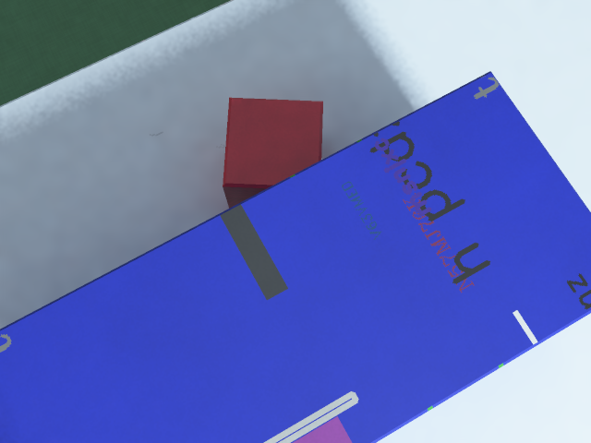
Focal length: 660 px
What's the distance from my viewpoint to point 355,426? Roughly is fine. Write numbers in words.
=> eighteen centimetres
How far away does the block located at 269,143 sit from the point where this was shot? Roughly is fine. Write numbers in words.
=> twenty-three centimetres
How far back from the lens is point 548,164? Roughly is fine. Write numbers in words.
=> twenty centimetres
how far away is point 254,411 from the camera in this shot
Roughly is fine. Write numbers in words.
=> eighteen centimetres
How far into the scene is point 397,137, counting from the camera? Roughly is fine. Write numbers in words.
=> twenty centimetres
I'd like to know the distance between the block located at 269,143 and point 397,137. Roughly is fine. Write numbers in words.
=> five centimetres
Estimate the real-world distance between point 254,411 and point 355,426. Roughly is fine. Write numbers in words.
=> three centimetres
